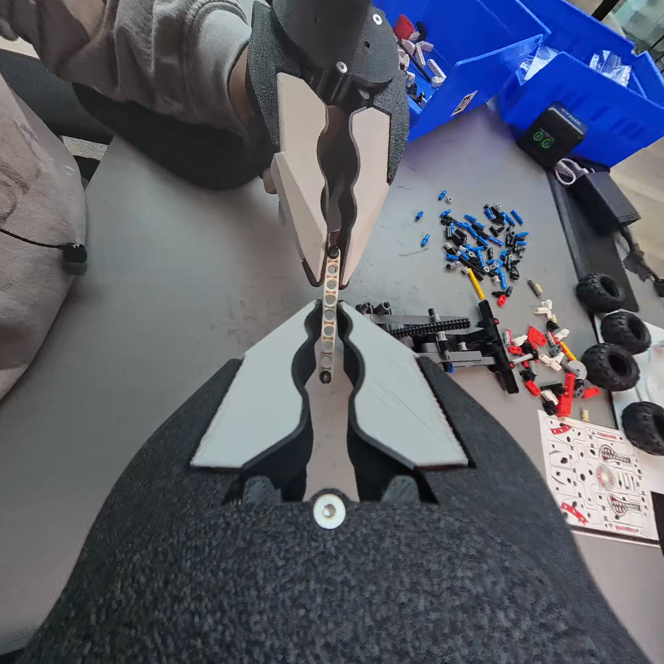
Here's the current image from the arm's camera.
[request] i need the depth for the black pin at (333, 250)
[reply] 144 millimeters
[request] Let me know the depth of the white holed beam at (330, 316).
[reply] 140 millimeters
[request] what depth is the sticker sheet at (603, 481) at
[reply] 286 millimeters
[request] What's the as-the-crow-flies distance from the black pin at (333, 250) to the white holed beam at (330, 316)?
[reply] 35 millimeters
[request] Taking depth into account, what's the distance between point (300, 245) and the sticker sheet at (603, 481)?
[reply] 383 millimeters
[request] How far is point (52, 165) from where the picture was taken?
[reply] 188 millimeters
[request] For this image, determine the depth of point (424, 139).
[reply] 402 millimeters
